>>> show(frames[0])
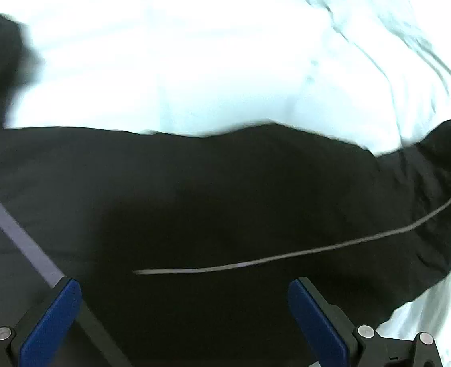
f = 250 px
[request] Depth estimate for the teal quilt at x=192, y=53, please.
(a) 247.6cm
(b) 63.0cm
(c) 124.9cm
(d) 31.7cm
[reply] d
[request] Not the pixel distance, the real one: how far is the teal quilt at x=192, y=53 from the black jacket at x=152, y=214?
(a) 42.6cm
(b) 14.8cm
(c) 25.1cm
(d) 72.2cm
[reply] c
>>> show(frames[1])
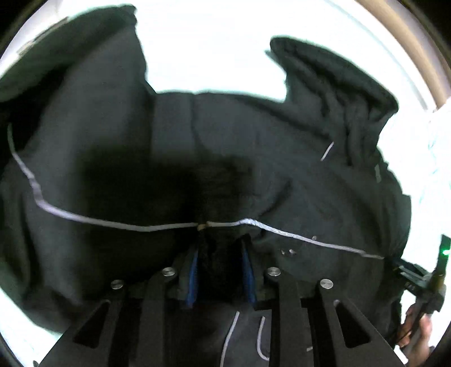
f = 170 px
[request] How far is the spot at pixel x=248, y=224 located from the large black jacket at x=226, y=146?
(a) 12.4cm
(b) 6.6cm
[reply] b
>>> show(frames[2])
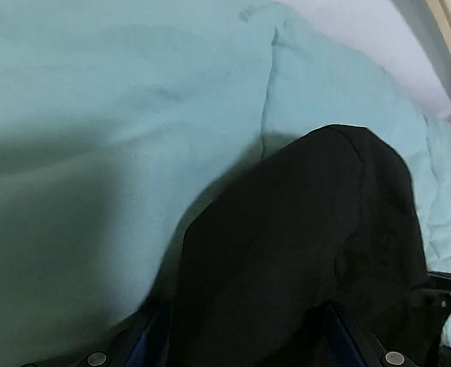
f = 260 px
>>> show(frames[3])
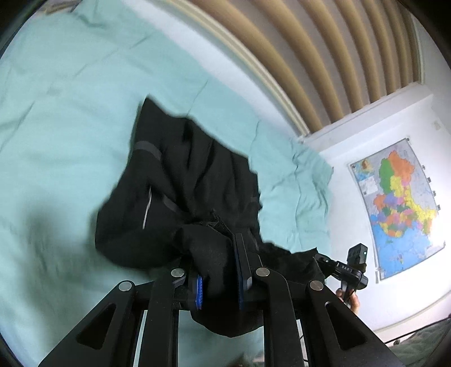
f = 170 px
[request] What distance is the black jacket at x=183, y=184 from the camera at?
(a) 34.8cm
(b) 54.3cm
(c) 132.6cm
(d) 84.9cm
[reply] a
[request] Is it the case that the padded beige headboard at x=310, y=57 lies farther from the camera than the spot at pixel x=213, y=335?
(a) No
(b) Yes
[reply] b
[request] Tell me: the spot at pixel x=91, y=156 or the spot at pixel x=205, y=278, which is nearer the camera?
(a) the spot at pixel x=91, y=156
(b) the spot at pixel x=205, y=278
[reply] b
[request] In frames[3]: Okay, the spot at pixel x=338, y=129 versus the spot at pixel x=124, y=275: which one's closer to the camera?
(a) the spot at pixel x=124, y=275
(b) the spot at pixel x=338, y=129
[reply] a
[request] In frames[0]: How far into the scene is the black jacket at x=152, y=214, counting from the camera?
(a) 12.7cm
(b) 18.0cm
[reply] b
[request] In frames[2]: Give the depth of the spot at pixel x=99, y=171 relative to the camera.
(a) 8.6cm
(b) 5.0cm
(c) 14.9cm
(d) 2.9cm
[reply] a
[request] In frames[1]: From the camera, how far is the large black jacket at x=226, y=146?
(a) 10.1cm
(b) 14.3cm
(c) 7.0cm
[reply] b
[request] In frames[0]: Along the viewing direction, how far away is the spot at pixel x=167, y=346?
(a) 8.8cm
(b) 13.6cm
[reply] b
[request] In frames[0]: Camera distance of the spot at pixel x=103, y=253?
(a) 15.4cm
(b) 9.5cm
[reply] a
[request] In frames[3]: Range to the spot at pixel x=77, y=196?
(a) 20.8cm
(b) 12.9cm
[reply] a
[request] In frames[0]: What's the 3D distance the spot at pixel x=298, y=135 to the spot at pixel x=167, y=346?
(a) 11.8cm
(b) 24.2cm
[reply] b
